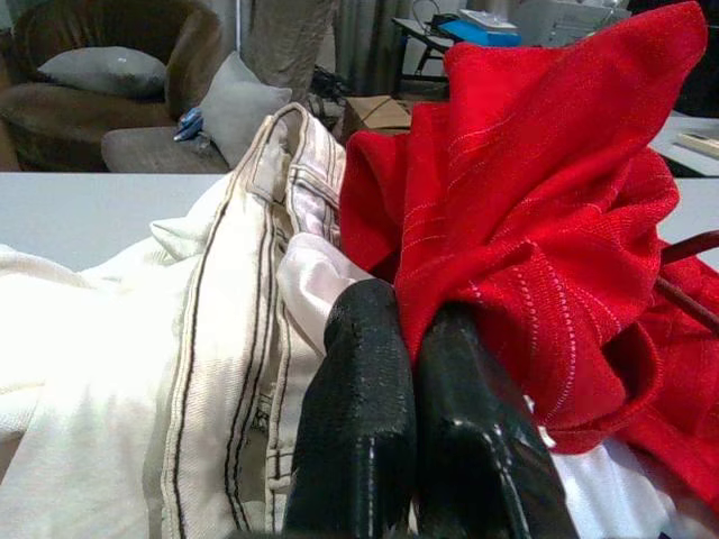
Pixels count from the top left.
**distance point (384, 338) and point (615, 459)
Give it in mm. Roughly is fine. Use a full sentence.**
Point (615, 459) lies at a distance from point (384, 338) of about 130 millimetres.

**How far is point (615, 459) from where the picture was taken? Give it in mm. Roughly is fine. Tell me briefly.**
By my estimate, point (615, 459) is 154 millimetres from the camera.

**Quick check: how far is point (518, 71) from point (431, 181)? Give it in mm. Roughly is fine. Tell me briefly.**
Point (518, 71) and point (431, 181) are 53 millimetres apart.

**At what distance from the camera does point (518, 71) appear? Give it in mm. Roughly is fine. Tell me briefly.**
Measured from the camera, point (518, 71) is 146 millimetres away.

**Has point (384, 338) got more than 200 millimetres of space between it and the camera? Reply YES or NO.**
NO

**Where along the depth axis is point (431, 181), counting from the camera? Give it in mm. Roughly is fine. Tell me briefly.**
From the lens, point (431, 181) is about 127 millimetres away.

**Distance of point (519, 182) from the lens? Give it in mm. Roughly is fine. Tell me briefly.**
The camera is separated from point (519, 182) by 105 millimetres.

